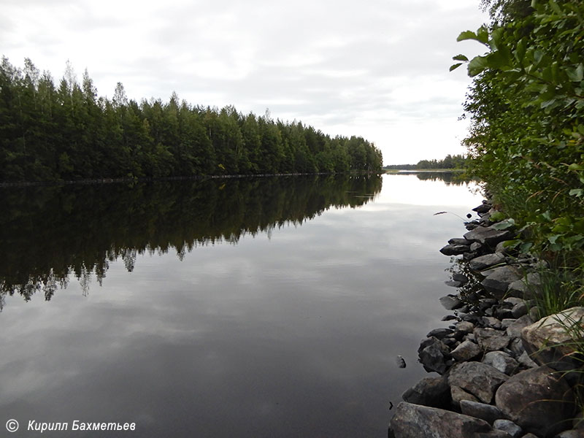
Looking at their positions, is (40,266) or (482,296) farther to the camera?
(40,266)

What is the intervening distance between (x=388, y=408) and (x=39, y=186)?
60.3 meters

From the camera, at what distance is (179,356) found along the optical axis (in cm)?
723

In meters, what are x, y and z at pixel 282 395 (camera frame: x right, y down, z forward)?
(-0.14, 2.71, 6.03)

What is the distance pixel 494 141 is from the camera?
10539mm

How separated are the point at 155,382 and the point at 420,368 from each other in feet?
14.7

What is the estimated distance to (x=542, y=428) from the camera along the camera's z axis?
4602 millimetres

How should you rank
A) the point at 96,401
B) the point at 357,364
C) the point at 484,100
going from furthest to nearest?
the point at 484,100, the point at 357,364, the point at 96,401

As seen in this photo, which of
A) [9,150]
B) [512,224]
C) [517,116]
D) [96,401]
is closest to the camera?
[512,224]

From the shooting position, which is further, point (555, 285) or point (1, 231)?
point (1, 231)

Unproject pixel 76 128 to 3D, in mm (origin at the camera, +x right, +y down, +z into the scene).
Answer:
(-33625, -14053, 61156)

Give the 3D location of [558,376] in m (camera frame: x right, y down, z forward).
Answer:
(3.43, 2.02, 5.05)

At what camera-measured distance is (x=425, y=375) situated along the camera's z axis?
654 cm

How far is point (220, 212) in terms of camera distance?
27516mm

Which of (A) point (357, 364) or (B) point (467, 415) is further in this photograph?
(A) point (357, 364)

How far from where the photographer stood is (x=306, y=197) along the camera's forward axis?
41.1 metres

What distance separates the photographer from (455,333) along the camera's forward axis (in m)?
7.56

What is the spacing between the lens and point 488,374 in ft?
18.2

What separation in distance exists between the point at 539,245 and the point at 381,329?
16.2ft

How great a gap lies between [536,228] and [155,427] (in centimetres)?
516

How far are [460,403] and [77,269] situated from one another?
1220 centimetres

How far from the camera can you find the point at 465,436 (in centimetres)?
439

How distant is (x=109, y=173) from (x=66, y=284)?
62.2 meters
